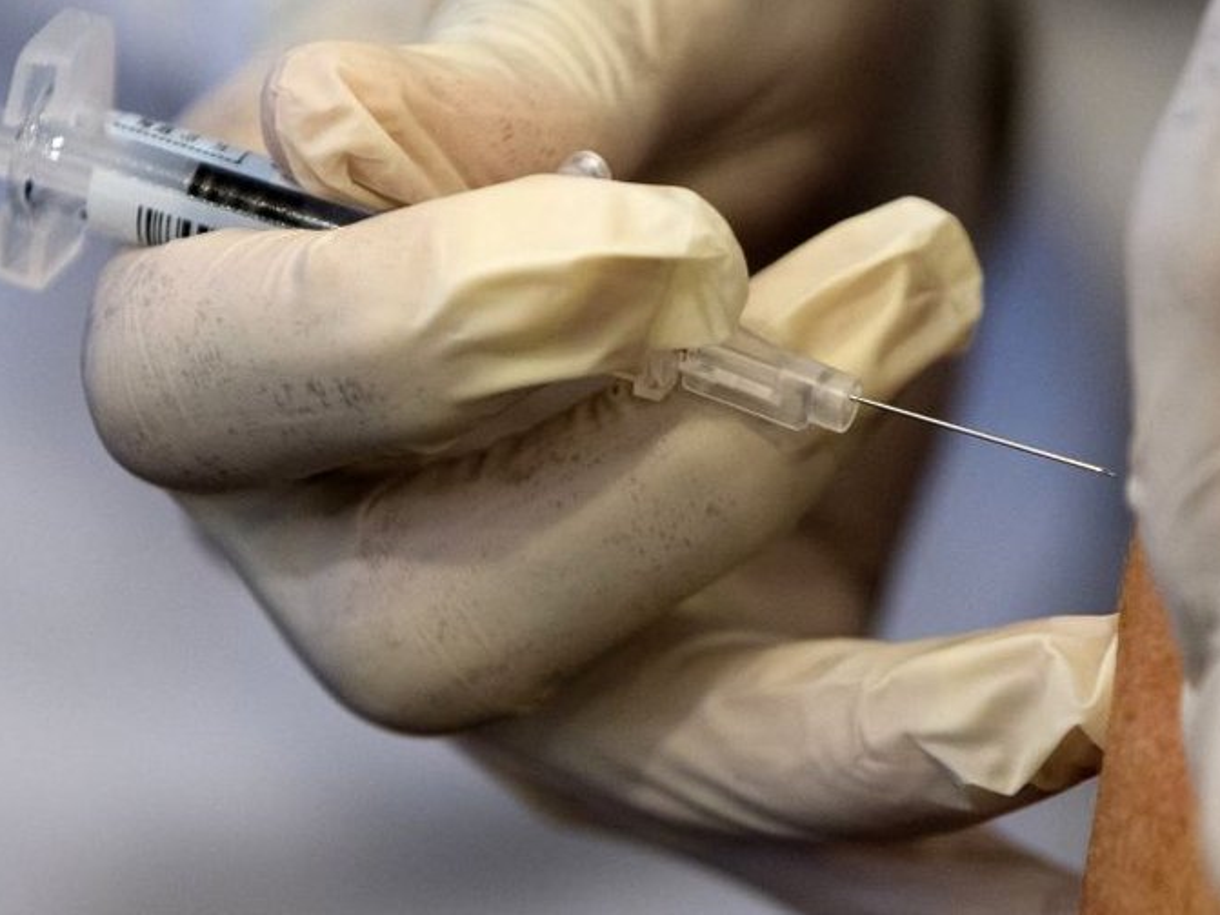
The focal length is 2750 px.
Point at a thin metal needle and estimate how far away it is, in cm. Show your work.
Location: (986, 437)
Opposite edges: (850, 397), (1117, 475)
Size in pixels = sqrt((1117 - 850)^2 + (475 - 397)^2) = 278 px
True size: about 2.4 cm
Depth = focal length * true size / size in pixels = 2750 * 2.4 / 278 = 23.7 cm
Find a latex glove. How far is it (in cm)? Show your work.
Location: (579, 499)
Opposite edges: (110, 282), (1093, 744)
Size in pixels = sqrt((1093 - 110)^2 + (744 - 282)^2) = 1086 px
True size: about 9.5 cm
Depth = focal length * true size / size in pixels = 2750 * 9.5 / 1086 = 24.1 cm
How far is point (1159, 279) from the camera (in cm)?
18.0
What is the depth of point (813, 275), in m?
0.245
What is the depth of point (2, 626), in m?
0.323
